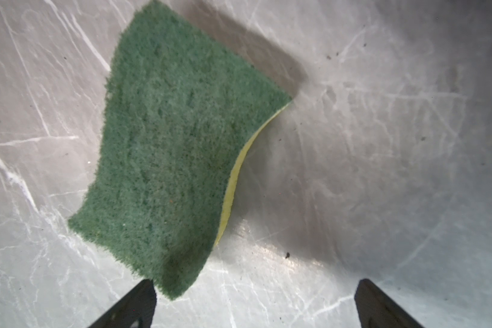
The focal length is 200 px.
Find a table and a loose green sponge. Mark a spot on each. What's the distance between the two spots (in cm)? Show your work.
Table: pixel (398, 156), depth: about 9.7 cm
Loose green sponge: pixel (176, 156), depth: about 8.8 cm
Difference in the image plane: about 10.3 cm
Depth difference = 9.7 - 8.8 = 0.9 cm
Total distance = sqrt(difference in the image plane^2 + depth difference^2) = sqrt(10.3^2 + 0.9^2) = 10.3 cm
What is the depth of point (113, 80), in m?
0.087
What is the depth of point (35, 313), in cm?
15.7
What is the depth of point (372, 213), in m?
0.104
